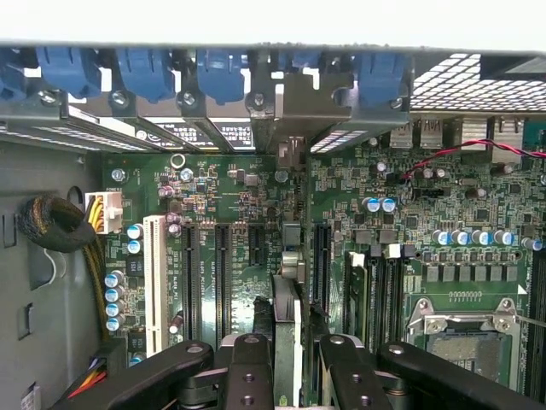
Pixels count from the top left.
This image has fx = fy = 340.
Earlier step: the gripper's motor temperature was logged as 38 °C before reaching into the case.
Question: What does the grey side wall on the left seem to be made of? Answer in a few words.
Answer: Painted sheet metal

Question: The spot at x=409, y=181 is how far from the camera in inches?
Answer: Around 7.7in.

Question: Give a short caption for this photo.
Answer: Robot gripper inside a computer case

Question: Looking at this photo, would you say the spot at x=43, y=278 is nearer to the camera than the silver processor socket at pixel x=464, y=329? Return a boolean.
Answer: True

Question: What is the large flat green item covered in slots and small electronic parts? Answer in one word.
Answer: Motherboard

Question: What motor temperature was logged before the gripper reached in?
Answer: The logged motor temperature was 38 °C.

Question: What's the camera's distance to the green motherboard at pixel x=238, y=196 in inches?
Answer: Around 8.2in.

